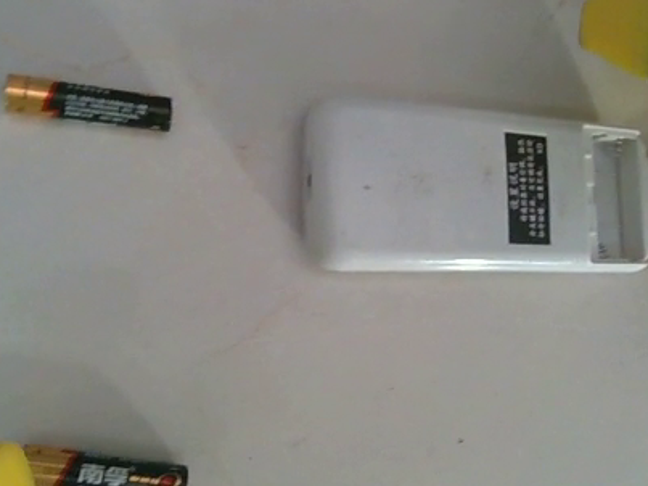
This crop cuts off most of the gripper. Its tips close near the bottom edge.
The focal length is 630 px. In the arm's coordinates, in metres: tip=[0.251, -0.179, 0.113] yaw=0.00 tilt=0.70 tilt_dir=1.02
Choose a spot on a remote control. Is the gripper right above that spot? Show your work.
Remote control: at (465, 187)
Spot straight below the gripper: (211, 400)
Error right in the picture ≈ 0.075 m
Error up in the picture ≈ 0.064 m
Picture right, in the arm's axes = (cos(yaw), sin(yaw)) = (cos(0.00), sin(0.00)) = (1.000, 0.000)
Picture up, in the arm's axes = (-sin(yaw), cos(yaw)) = (0.000, 1.000)
Move = error right · picture right + error up · picture up = 0.075 · (1.000, 0.000) + 0.064 · (0.000, 1.000) = (0.075, 0.064) m
Goal = tip + move = (0.251, -0.179) + (0.075, 0.064) = (0.326, -0.115) m
Distance to move = √(0.075² + 0.064²) = 0.099 m
Lined up (within 0.02 m)? 0.099 ≥ 0.02, so no
